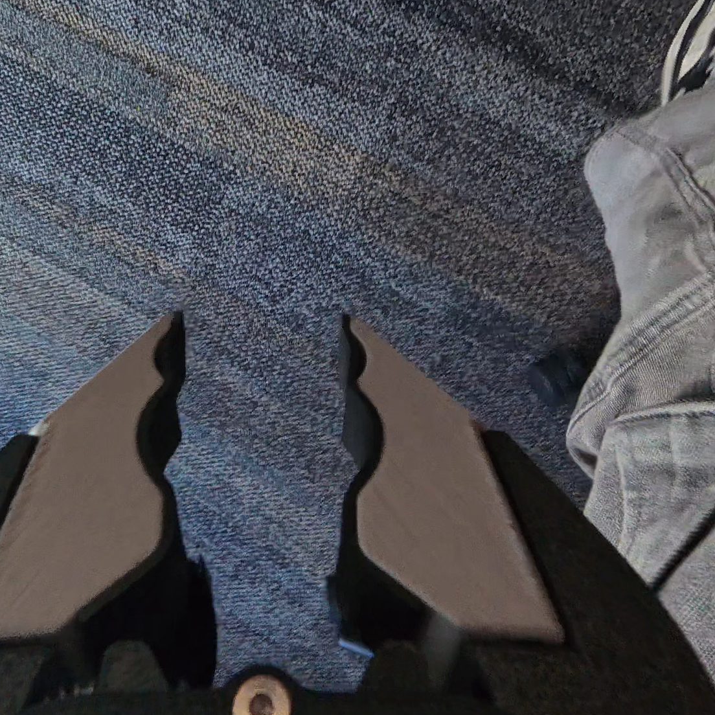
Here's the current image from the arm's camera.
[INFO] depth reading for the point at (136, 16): 697 millimeters.
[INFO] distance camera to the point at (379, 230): 706 millimeters.
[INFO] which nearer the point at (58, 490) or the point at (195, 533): The point at (58, 490).
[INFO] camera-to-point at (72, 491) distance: 73 millimeters.
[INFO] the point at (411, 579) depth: 70 millimeters.
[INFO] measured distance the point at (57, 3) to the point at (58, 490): 904 millimeters.
